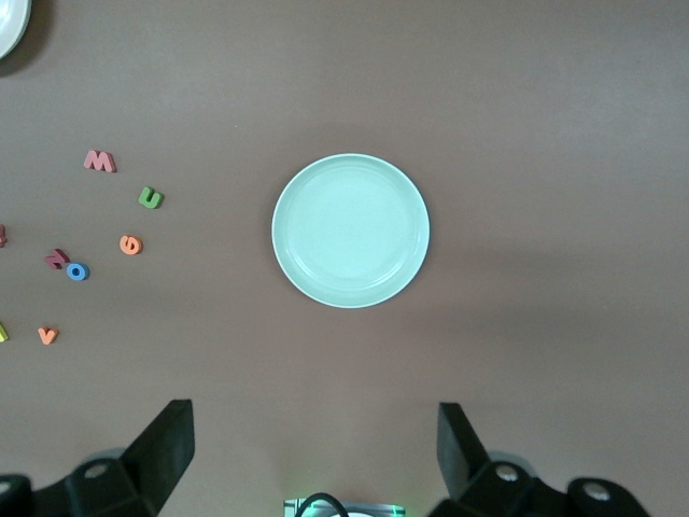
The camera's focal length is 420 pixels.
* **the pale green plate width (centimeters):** 20.0
